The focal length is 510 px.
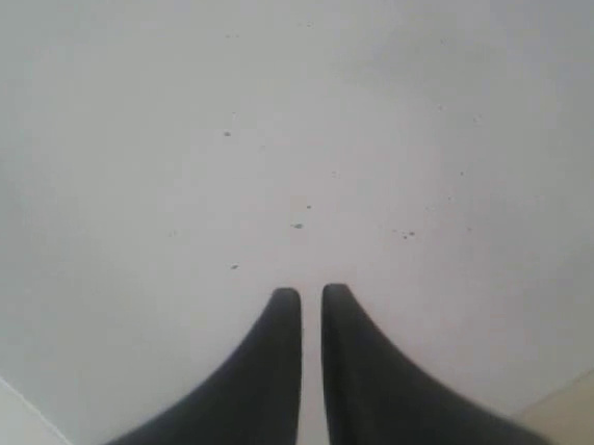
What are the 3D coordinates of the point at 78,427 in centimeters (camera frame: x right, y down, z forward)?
(-27.8, 26.1, 67.2)

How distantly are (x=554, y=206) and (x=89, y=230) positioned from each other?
54.3 centimetres

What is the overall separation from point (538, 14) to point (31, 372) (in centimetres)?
71.4

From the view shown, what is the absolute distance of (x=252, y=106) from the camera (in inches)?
21.75

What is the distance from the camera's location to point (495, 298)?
0.652 meters

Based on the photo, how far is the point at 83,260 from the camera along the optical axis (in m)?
0.598

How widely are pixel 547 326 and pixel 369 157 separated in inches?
13.21

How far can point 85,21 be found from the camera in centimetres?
51.3

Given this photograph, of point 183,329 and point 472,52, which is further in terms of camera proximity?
point 183,329

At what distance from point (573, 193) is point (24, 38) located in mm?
626

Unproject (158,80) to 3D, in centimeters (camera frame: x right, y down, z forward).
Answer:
(-14.5, -14.9, 53.7)

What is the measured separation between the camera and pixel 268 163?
1.885 feet

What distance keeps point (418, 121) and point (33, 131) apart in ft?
1.359

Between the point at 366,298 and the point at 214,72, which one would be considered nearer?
the point at 214,72

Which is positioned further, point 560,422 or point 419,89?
point 560,422

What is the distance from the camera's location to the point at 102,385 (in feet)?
2.145

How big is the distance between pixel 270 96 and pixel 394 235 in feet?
0.719

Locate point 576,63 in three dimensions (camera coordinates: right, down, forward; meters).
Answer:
(0.307, -0.174, 0.558)

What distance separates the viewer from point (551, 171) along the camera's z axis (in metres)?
0.597

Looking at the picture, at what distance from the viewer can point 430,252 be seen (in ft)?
2.040

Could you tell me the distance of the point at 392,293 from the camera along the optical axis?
2.088 ft
